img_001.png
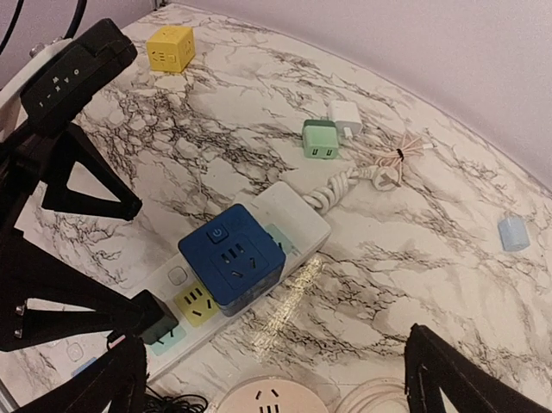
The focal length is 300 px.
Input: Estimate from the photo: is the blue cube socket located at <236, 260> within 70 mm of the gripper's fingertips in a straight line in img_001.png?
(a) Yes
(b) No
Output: (b)
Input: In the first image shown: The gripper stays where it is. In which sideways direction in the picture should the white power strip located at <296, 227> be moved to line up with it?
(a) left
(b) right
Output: (a)
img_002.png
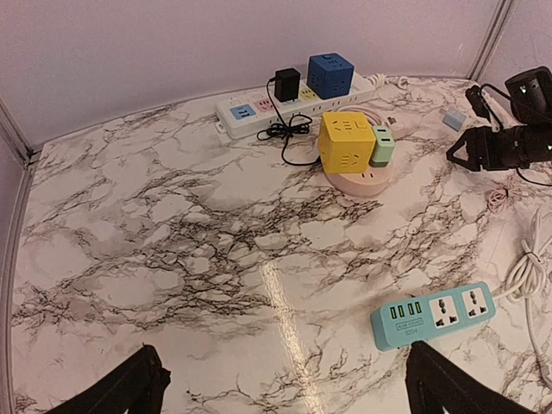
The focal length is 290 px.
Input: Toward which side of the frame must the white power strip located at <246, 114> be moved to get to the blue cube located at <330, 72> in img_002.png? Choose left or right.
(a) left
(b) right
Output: (b)
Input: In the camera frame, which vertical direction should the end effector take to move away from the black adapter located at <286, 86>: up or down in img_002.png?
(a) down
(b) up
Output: (a)
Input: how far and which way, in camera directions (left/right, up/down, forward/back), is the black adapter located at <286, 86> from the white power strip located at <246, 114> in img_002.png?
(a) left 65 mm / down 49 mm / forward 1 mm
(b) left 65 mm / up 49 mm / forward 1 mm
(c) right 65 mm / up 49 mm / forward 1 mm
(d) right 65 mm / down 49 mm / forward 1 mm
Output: (c)
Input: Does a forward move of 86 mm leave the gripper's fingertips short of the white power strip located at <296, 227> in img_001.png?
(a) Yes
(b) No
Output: (a)
